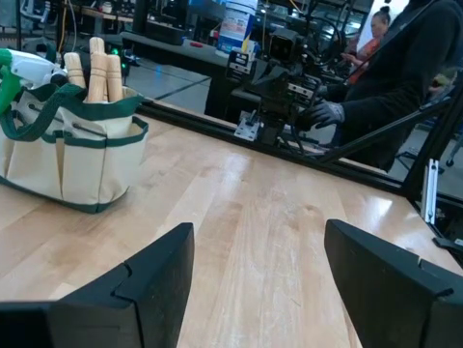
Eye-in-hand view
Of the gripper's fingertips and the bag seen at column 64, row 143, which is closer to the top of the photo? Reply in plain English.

The bag seen at column 64, row 143 is closer to the top edge than the gripper's fingertips.

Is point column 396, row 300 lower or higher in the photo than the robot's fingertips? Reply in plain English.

In the photo, point column 396, row 300 appears lower than the robot's fingertips.

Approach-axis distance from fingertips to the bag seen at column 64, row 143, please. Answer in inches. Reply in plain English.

For the fingertips to be even with the bag seen at column 64, row 143, the arm must advance 9.0 in.

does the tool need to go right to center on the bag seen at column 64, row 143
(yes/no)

No

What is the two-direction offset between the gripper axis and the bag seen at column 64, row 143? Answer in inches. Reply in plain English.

To center the bag seen at column 64, row 143 on the tool axis, the gripper moves 7.4 in to the left and 1.0 in down.

